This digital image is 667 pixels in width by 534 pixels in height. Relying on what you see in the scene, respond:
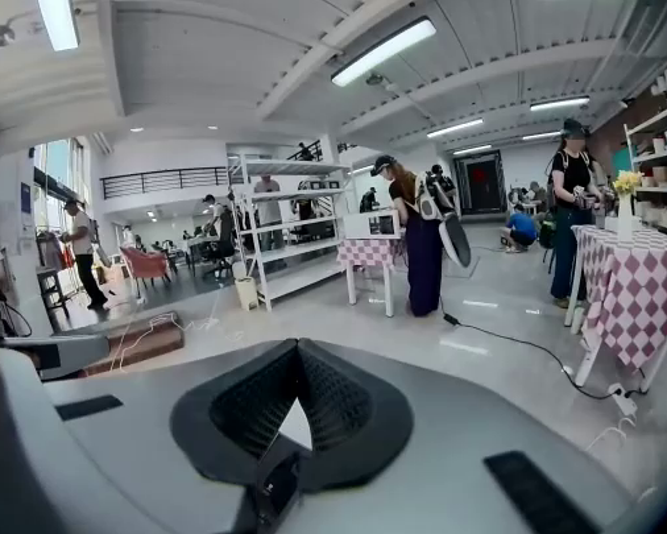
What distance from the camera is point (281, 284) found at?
8.873 ft

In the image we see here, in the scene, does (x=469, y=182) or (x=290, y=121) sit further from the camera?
(x=469, y=182)

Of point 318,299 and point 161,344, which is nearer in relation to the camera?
point 161,344

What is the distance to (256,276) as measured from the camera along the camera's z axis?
2.795m

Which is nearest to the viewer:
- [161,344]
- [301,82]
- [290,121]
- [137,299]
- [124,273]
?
[161,344]

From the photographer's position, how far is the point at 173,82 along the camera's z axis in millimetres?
1173

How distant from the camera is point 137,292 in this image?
2374 millimetres

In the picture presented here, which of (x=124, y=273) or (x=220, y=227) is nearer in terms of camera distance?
(x=220, y=227)

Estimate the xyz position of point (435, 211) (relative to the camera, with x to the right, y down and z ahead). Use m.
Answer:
(0.785, -0.403, 1.426)

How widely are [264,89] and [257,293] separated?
2.761m

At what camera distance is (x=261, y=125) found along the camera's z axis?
2463 mm

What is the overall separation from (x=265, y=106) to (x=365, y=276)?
2.960 metres

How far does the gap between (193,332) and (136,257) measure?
177.6cm

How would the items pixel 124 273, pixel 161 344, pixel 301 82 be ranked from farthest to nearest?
pixel 124 273 → pixel 301 82 → pixel 161 344

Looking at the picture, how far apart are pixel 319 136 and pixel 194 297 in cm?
350.4

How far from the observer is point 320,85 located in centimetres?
207.0

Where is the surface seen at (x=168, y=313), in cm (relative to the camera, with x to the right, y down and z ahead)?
(-195.1, 61.2, 188.5)

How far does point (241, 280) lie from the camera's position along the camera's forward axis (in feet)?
7.798

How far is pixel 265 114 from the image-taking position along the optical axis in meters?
2.230

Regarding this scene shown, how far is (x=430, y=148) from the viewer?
4.686m

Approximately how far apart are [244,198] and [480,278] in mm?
3115

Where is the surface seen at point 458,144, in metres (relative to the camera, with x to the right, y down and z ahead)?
(3.647, -3.315, 4.672)

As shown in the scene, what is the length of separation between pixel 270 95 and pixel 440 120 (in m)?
3.747
